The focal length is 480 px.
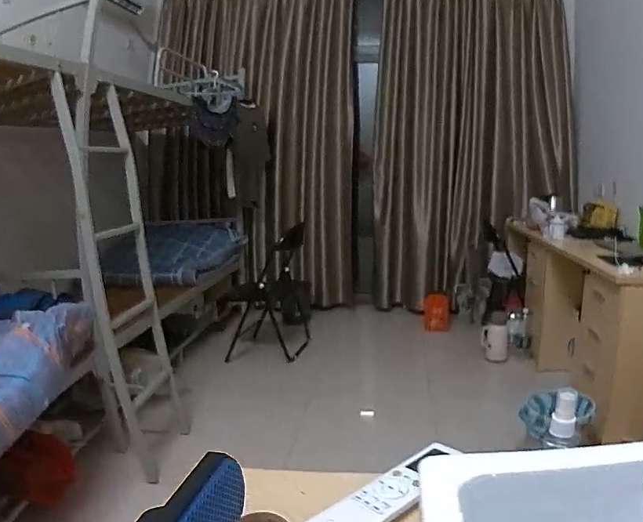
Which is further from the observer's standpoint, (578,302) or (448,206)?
(448,206)

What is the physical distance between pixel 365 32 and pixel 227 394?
8.988 feet

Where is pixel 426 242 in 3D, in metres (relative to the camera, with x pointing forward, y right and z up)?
(3.375, 0.744, 0.133)

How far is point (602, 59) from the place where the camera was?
2571mm

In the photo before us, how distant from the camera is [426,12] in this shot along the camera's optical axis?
124.43 inches

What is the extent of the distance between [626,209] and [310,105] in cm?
226.6

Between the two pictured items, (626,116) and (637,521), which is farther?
(626,116)

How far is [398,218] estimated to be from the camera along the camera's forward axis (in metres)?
3.436

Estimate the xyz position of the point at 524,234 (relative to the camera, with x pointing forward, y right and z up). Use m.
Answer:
(2.669, 1.188, 0.171)

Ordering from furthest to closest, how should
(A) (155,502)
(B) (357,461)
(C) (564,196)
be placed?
(C) (564,196), (B) (357,461), (A) (155,502)

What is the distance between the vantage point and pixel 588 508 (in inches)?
7.89

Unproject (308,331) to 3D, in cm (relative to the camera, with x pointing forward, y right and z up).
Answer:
(314.7, -8.9, -45.9)

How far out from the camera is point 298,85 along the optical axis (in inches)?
134.70

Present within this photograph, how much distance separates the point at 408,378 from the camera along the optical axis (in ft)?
7.729

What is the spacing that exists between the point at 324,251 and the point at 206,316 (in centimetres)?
101.2

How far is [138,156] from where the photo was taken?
3564 millimetres

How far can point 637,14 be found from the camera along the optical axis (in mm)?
2036

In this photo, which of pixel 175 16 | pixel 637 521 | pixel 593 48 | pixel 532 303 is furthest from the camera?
pixel 175 16

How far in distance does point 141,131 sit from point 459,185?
2465 millimetres

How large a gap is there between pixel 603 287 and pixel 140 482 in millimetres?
1845

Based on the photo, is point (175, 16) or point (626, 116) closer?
point (626, 116)

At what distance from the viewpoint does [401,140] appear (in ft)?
10.975

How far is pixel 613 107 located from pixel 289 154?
88.01 inches
